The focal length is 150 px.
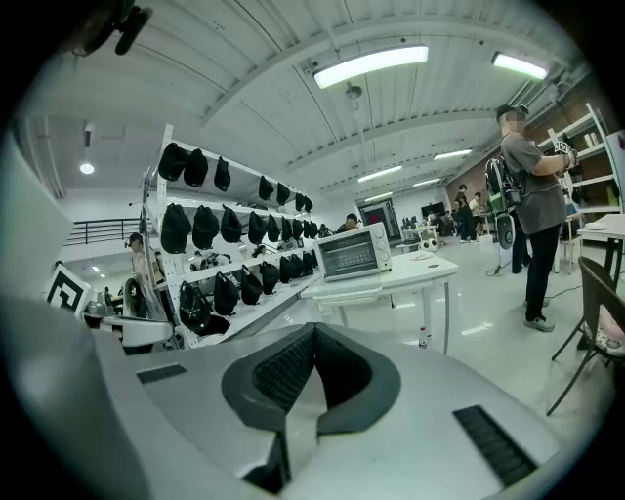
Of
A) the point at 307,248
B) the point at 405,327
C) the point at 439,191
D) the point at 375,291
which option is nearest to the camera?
the point at 375,291

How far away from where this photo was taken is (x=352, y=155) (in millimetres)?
3068

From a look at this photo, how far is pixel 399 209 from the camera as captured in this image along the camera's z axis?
456.0cm

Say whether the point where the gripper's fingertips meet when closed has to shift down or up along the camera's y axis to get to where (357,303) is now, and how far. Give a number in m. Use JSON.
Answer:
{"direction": "down", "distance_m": 0.182}

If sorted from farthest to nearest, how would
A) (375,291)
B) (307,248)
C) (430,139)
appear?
(430,139) > (307,248) > (375,291)

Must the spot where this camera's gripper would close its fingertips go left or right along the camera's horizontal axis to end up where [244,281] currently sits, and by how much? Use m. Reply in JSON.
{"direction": "left", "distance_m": 0.453}

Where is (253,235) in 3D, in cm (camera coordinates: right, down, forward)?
(-47.4, -11.5, 108.1)

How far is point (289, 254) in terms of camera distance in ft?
4.978

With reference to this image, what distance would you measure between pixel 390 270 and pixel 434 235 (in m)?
4.502

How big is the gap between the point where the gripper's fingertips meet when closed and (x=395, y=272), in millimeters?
731

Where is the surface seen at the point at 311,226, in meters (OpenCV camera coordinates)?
(-0.055, -0.342, 2.017)

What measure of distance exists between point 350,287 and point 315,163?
3272mm

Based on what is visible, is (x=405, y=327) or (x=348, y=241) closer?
(x=348, y=241)

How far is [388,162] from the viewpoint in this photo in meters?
3.632

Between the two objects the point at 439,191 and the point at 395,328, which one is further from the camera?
the point at 439,191

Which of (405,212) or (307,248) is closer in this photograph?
(307,248)

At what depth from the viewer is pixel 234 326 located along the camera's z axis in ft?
2.625

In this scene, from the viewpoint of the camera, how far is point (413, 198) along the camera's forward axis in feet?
14.178

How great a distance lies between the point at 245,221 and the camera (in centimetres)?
131.0

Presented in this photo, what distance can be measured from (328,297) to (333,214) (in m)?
4.440

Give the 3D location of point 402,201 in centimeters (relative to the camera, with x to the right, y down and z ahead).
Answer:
(299.7, -168.2, 447.0)

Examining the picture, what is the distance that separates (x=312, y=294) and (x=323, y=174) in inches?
148.91

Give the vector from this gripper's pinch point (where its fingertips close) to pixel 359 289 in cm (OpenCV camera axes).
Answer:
(21.8, 13.0, 55.9)

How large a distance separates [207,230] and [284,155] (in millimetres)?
2580

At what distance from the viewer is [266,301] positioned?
1139mm

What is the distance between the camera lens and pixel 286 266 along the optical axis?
1329 millimetres

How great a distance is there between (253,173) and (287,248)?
1.114m
